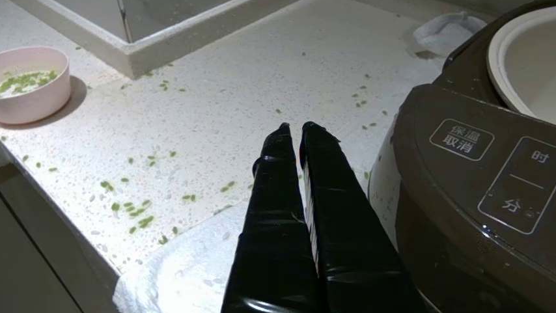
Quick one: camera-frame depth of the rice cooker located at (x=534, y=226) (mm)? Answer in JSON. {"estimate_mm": 147}
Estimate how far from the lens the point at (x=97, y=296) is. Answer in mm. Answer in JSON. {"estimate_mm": 751}
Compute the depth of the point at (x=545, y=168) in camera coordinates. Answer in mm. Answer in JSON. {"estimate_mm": 162}
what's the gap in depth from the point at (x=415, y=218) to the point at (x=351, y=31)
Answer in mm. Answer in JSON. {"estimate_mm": 503}
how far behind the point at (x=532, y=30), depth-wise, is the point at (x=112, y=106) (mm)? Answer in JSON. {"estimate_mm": 201}
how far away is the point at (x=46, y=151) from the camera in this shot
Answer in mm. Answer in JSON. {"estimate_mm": 463}
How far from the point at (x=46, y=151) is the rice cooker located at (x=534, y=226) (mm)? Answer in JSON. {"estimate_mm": 473}
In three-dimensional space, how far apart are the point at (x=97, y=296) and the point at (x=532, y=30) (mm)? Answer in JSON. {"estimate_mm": 763}
